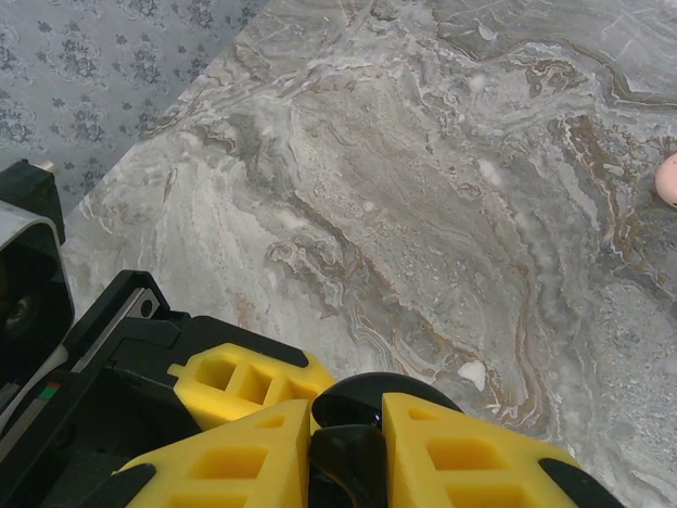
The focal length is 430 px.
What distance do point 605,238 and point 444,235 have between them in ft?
0.402

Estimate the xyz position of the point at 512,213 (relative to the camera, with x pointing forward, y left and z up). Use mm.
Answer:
(354, -146, 34)

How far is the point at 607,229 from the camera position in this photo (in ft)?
1.060

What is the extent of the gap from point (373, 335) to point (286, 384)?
0.772ft

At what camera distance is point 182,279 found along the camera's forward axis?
17.50 inches

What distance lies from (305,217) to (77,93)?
1.206 feet

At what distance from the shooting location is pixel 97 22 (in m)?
0.521

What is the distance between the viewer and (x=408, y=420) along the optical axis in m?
0.077

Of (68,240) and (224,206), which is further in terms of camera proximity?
(68,240)

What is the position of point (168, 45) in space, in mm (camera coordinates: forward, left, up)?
(594, 239, 294)

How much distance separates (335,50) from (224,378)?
484mm

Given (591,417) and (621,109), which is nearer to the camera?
(591,417)

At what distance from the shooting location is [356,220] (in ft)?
1.324

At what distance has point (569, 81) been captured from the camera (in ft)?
1.276

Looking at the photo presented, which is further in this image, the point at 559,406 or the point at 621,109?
the point at 621,109

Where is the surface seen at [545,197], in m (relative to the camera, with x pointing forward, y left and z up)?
(0.351, -0.173, 0.048)

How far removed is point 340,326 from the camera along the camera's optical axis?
0.364 meters

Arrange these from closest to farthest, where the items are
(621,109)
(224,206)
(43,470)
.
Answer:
(43,470) < (621,109) < (224,206)

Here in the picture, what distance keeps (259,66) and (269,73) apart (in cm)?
2.4

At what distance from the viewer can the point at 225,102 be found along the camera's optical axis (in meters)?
0.547

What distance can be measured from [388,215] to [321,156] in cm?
11.0

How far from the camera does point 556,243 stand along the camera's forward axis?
0.332 meters

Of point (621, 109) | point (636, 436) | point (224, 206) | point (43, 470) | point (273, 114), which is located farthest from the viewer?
point (273, 114)
